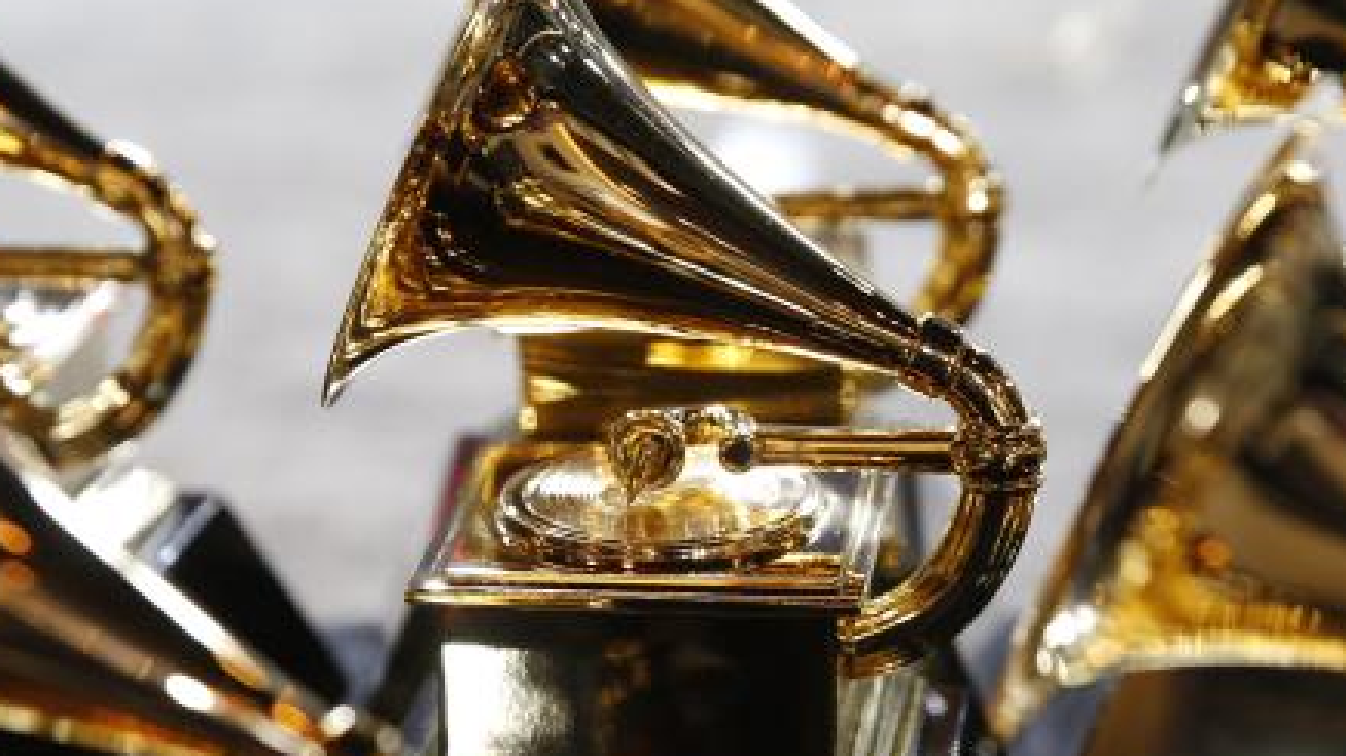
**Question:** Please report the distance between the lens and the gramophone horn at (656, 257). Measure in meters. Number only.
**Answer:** 0.872

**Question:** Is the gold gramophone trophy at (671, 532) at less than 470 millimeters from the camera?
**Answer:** nope

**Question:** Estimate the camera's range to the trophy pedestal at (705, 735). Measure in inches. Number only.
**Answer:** 34.5

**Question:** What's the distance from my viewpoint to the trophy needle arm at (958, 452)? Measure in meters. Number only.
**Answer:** 0.883

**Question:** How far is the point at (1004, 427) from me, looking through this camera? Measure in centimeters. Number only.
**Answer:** 88.0

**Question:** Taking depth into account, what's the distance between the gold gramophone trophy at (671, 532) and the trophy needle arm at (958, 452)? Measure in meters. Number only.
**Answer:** 0.063

